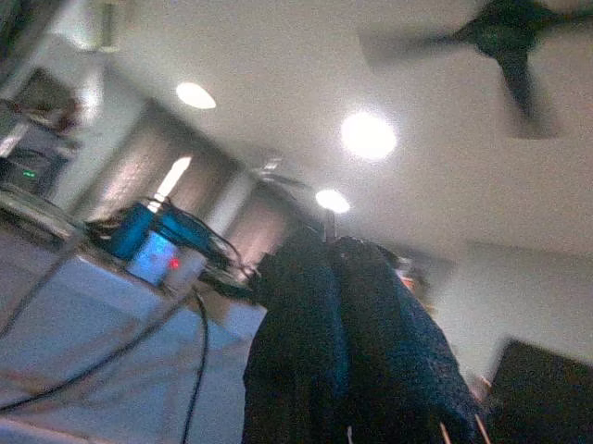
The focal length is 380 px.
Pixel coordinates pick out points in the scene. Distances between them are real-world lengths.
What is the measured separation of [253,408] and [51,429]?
51.3 cm

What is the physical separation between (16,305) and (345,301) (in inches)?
18.62

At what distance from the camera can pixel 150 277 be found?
0.474 metres

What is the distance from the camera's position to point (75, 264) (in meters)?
0.430

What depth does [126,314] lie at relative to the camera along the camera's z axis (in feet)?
1.526

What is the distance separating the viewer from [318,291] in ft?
0.226

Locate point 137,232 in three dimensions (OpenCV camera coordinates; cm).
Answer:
(-22.5, 0.9, 50.9)

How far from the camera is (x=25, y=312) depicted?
411 mm

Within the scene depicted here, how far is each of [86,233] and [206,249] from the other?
5.86 inches

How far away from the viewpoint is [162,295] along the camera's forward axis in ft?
1.563

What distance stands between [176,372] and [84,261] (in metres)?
0.193

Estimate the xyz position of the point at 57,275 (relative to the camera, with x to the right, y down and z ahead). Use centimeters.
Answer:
(-28.1, 5.7, 42.5)

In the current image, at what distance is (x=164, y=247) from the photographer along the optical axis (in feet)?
1.684

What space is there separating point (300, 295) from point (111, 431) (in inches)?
20.91

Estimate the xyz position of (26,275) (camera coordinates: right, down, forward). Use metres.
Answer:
(-0.307, 0.055, 0.411)

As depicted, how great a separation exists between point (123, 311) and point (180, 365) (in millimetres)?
110

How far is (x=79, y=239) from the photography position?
420mm

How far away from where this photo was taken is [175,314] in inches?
19.27
